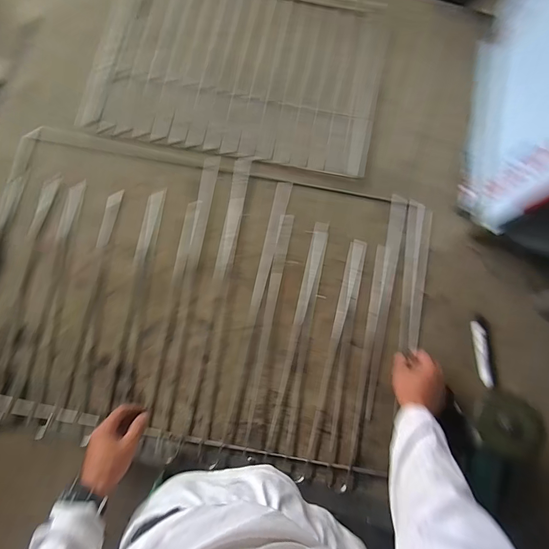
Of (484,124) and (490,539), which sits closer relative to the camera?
(490,539)

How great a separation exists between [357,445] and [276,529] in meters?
0.36

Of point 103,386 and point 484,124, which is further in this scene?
point 484,124

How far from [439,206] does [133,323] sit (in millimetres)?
695

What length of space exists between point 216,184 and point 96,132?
0.29 m

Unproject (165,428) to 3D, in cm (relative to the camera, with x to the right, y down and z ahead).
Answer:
(-20.7, 29.1, 61.7)

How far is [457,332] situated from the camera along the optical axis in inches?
28.55

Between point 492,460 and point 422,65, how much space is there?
864 millimetres

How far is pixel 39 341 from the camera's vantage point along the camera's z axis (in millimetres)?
634

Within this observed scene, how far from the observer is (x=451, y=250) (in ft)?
2.47

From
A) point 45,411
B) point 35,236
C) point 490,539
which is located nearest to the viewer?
point 490,539

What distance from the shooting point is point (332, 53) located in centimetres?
83.6

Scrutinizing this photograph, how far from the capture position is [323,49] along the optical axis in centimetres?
83.6

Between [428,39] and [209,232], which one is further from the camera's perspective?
[428,39]

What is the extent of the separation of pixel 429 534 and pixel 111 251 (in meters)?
0.68

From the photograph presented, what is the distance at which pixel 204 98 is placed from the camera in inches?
30.65

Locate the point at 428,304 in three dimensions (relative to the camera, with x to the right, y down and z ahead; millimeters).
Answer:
(324, 66, 739)

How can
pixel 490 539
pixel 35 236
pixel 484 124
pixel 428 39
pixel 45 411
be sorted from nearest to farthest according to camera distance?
pixel 490 539
pixel 45 411
pixel 35 236
pixel 484 124
pixel 428 39

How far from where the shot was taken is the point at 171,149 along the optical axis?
0.75 m

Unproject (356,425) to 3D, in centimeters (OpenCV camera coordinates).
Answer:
(15.6, 29.3, 65.3)

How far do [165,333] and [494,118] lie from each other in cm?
80.9

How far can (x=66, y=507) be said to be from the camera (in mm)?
423

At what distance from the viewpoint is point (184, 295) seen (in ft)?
2.22
